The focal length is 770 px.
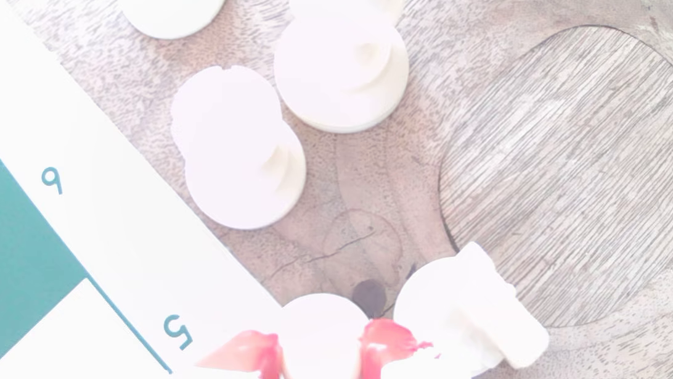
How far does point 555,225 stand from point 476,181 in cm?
1.8

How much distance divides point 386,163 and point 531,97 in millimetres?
32

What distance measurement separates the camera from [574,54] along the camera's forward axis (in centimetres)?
14.5

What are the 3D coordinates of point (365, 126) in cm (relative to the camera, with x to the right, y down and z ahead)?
(0.5, -1.2, 14.0)

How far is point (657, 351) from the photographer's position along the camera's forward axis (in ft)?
0.437

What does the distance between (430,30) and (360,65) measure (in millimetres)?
26

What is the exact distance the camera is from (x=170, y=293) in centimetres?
13.3

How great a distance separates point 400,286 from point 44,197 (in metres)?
0.069

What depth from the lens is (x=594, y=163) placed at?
0.141 metres

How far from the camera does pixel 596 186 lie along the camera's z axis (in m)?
0.140

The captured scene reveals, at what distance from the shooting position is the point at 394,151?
0.140 meters

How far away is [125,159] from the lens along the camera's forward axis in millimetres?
139

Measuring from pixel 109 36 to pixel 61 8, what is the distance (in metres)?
0.014

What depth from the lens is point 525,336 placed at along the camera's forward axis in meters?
0.099

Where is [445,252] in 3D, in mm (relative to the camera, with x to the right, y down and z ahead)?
(20, 11, 137)

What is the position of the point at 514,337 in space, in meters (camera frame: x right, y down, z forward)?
(0.024, 0.020, 0.100)

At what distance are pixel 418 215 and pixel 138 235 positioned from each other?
0.051 metres

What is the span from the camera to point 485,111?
142mm
